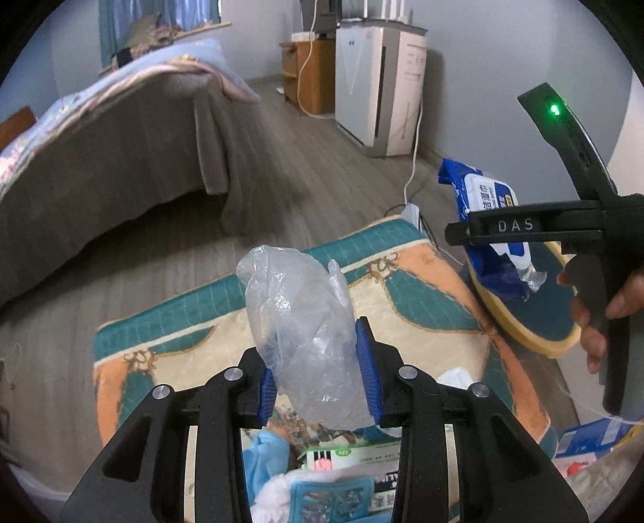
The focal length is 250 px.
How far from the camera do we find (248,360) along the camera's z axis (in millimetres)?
88

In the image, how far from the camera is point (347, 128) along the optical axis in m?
1.037

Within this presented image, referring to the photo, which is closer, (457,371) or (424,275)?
(457,371)

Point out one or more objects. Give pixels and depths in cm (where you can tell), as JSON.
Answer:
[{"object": "bed", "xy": [121, 133]}, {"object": "blue glove", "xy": [266, 455], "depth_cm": 15.3}, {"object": "crumpled clear plastic bag", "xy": [298, 330]}]

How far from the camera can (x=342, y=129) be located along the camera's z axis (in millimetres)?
1091

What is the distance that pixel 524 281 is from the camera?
0.515 ft

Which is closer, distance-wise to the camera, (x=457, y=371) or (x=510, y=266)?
(x=510, y=266)

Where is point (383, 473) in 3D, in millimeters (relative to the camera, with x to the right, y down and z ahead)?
(52, 180, 154)

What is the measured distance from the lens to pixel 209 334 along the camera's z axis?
252 millimetres

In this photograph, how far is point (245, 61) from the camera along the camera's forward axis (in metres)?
2.031

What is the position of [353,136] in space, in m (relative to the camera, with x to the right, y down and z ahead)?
(0.140, -0.592, 1.027)

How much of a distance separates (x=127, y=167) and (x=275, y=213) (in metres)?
0.465

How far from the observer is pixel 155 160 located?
0.467 metres

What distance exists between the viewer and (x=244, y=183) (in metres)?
0.676

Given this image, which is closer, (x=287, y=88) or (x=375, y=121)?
(x=375, y=121)

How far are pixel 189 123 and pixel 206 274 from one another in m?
0.381

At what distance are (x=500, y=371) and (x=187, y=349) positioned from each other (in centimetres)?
35.9

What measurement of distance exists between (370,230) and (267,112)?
59.12 inches
